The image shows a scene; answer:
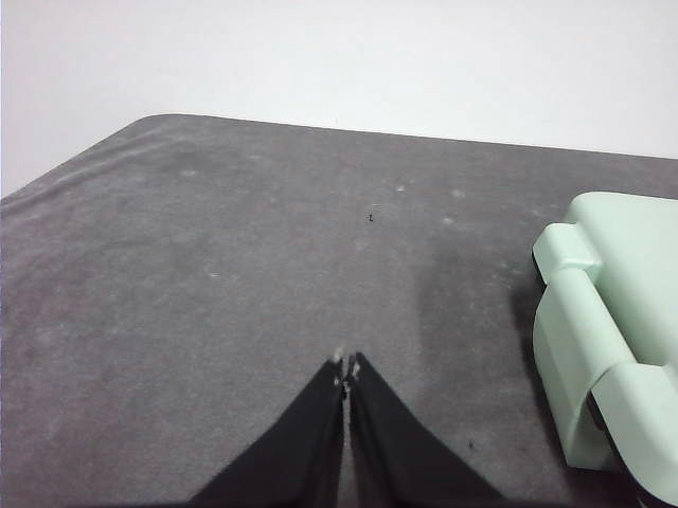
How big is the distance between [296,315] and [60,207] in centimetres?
26.8

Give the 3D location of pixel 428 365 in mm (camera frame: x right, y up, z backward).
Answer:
(51, -70, -301)

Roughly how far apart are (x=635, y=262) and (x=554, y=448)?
10.6 cm

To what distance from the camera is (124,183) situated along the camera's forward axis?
499 mm

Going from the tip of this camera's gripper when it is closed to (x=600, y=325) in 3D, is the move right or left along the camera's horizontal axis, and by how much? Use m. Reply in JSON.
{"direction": "right", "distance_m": 0.118}

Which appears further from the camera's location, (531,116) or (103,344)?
(531,116)

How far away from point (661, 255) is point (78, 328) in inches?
13.68

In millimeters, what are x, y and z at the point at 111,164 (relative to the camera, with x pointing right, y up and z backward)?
(-262, 100, -539)

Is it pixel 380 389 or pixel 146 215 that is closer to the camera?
pixel 380 389

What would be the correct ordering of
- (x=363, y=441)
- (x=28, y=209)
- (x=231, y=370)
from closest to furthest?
1. (x=363, y=441)
2. (x=231, y=370)
3. (x=28, y=209)

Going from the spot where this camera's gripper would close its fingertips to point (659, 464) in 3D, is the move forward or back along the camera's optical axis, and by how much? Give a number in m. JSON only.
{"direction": "forward", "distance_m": 0.042}

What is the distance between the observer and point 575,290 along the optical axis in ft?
0.83

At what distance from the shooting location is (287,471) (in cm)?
7.2

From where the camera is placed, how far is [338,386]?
0.10 meters

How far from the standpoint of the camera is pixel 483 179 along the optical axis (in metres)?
0.57

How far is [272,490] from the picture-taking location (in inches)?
2.69

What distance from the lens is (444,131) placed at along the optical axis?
69.4 centimetres

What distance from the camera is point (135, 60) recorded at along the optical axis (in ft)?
2.19

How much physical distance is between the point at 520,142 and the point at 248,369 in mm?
559

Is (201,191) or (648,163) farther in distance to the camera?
(648,163)

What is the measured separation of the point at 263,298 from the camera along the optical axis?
0.35m

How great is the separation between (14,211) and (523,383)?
0.45 meters

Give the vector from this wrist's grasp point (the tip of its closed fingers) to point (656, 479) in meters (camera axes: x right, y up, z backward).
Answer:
(0.106, -0.048, -0.043)

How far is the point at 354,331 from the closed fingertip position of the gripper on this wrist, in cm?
20.1

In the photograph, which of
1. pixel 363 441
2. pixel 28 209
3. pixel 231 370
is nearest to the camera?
pixel 363 441

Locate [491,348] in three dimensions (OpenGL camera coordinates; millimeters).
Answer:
(95, -62, -317)

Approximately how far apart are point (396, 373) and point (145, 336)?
0.528 ft
